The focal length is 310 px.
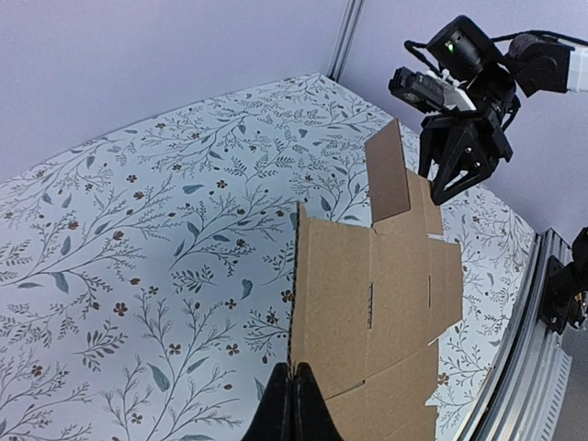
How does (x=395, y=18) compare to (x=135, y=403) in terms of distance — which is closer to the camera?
(x=135, y=403)

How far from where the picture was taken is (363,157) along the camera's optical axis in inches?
23.12

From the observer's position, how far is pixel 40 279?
0.300 meters

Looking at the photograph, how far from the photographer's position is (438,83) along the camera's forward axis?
265 mm

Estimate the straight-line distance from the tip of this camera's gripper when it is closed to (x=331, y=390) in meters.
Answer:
0.079

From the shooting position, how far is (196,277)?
359mm

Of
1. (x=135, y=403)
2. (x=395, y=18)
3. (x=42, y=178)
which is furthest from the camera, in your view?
(x=395, y=18)

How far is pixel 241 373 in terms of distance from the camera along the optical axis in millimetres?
296

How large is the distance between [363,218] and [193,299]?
0.280 meters

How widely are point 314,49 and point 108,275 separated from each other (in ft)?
2.356

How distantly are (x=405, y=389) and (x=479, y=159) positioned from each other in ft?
0.762

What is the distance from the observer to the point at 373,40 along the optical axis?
738 millimetres

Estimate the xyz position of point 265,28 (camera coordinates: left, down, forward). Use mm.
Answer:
(55, -404, 595)

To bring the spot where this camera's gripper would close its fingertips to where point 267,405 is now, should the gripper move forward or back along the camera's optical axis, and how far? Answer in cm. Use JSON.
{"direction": "back", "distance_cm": 2.5}

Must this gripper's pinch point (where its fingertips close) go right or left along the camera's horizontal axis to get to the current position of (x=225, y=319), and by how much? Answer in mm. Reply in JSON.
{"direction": "left", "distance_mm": 74}

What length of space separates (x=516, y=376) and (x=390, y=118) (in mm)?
623

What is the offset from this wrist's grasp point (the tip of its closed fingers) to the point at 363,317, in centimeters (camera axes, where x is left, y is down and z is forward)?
(-4.4, 1.0, 8.9)

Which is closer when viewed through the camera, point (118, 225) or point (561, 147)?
point (118, 225)

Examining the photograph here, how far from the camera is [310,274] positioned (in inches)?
5.99

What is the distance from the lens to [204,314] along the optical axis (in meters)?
0.330

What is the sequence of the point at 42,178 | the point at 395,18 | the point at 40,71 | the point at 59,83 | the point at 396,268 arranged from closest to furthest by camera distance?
the point at 396,268 → the point at 40,71 → the point at 59,83 → the point at 42,178 → the point at 395,18

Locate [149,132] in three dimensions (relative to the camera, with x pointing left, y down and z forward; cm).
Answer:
(25.7, -15.0, 51.4)

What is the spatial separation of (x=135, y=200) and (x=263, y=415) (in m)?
0.416

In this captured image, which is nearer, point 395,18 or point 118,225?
point 118,225

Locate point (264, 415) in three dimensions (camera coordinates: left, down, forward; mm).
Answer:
(6, 48, 64)

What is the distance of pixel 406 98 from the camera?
28.6cm

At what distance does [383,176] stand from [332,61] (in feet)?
2.547
